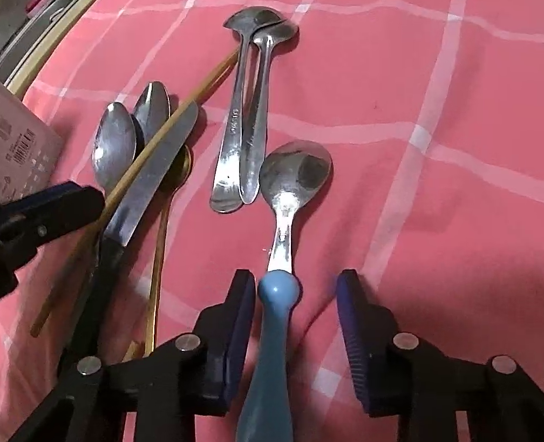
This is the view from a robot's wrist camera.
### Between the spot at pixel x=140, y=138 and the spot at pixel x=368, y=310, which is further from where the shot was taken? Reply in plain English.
The spot at pixel x=140, y=138 is more distant.

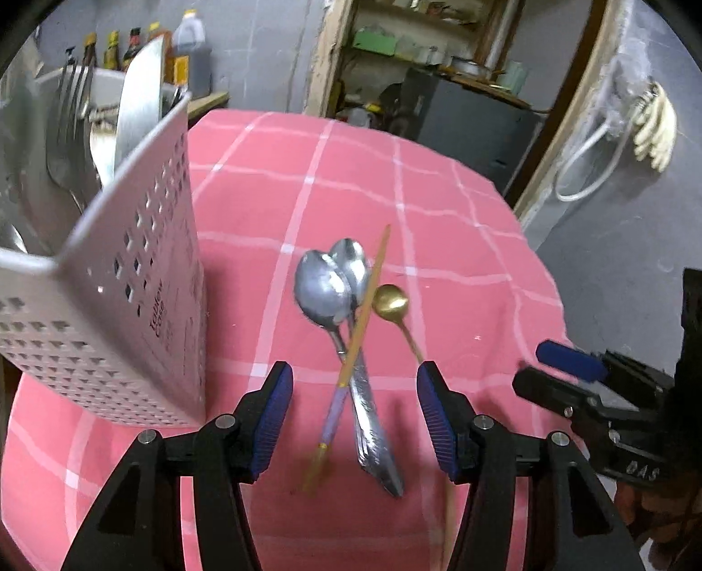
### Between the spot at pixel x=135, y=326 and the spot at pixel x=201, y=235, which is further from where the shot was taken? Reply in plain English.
The spot at pixel x=201, y=235 is more distant.

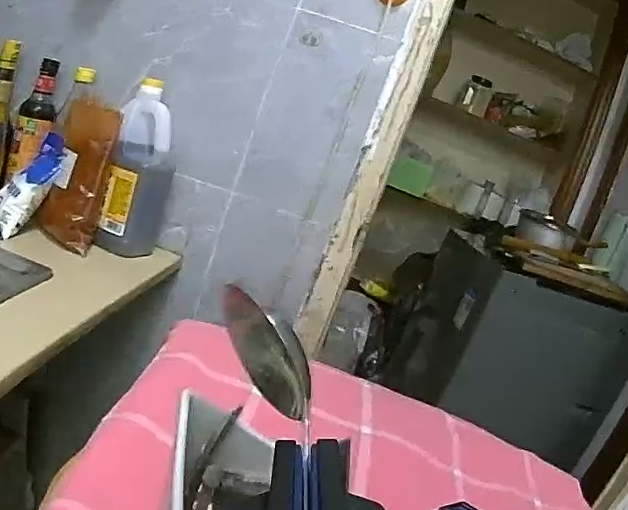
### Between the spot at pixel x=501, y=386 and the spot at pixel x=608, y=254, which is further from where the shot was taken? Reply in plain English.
The spot at pixel x=608, y=254 is more distant.

